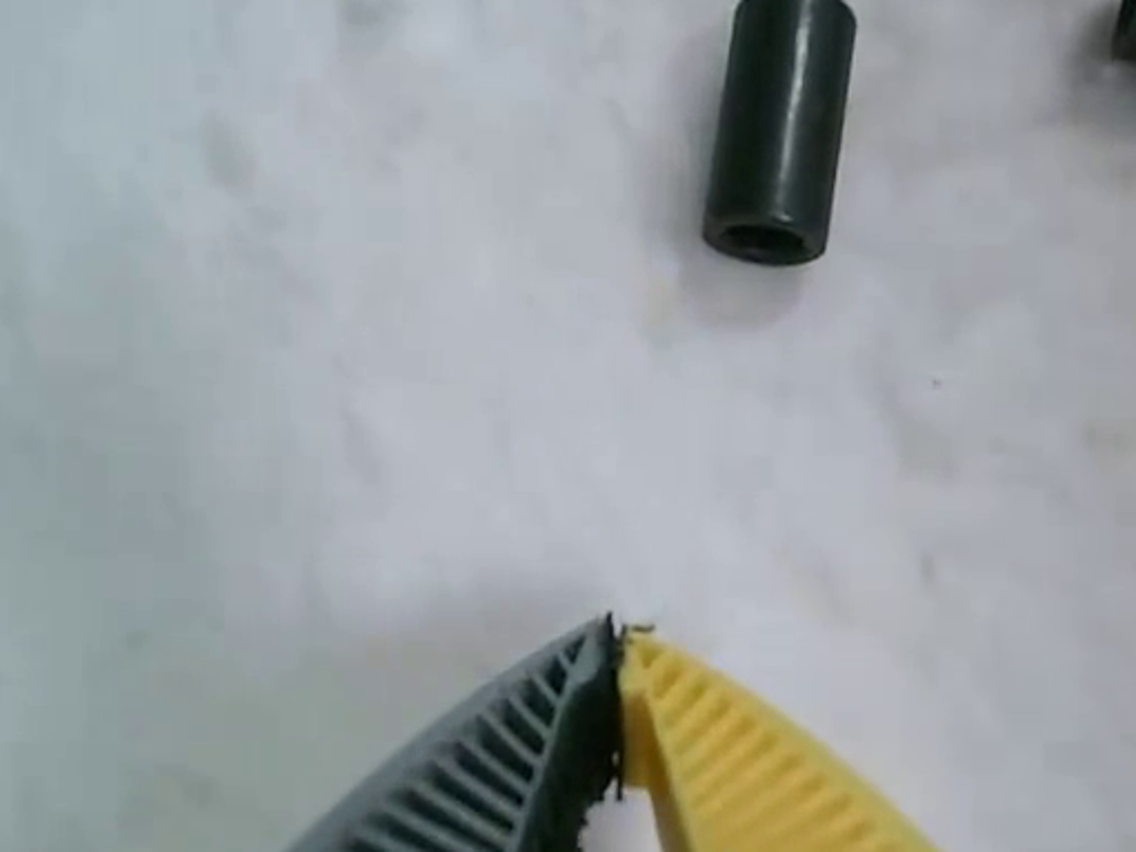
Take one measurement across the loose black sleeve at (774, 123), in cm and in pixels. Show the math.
True size: about 1.7 cm
Edge pixels: (719, 116), (840, 133)
Size in pixels = sqrt((840 - 719)^2 + (133 - 116)^2) = 122 px
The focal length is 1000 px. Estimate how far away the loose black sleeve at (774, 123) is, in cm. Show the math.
Distance from the camera = focal length * true size / size in pixels = 1000 * 1.7 / 122 = 13.9 cm
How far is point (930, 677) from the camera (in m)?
0.14
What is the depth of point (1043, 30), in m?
0.15
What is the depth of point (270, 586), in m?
0.15
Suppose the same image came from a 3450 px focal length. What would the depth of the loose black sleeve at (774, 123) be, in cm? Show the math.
Distance from the camera = focal length * true size / size in pixels = 3450 * 1.7 / 122 = 48.1 cm
